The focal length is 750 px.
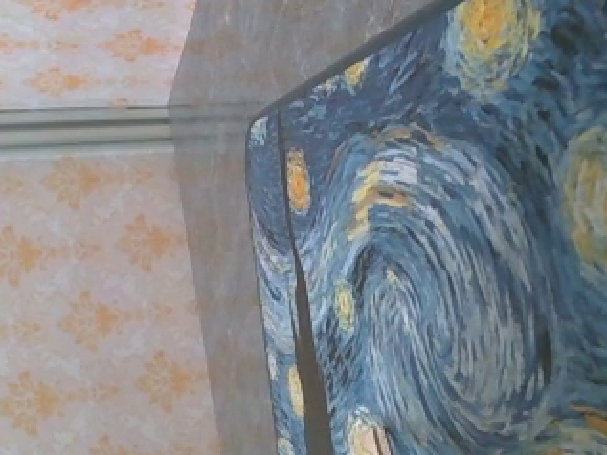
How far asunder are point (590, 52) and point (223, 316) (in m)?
0.54

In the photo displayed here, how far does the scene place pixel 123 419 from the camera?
727 millimetres

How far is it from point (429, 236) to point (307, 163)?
42mm

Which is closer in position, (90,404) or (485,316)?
(485,316)

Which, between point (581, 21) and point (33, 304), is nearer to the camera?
point (581, 21)

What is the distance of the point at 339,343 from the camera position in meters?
0.13

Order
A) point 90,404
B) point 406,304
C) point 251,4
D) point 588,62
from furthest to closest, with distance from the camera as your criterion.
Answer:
point 90,404 → point 251,4 → point 406,304 → point 588,62

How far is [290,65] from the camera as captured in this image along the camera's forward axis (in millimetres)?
377

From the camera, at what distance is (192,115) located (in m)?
0.63

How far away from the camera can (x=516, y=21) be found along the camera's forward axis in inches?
3.09

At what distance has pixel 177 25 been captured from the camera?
2.068 feet

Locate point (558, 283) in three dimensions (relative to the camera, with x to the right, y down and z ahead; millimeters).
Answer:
(26, 6, 74)

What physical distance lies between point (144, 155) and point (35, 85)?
13.1cm

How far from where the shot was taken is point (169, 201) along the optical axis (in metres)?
0.79

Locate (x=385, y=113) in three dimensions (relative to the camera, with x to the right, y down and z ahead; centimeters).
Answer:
(1.2, -1.6, 10.7)

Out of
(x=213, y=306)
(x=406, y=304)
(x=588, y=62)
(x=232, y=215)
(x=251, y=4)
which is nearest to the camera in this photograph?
(x=588, y=62)

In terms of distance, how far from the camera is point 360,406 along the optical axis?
122mm

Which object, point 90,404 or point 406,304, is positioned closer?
point 406,304

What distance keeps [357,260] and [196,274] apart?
0.58m

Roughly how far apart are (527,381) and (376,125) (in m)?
0.05

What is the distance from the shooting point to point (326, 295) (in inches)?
5.17

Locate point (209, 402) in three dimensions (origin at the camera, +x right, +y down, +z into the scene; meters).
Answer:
(-0.093, 0.176, 0.753)

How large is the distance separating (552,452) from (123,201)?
0.73 m
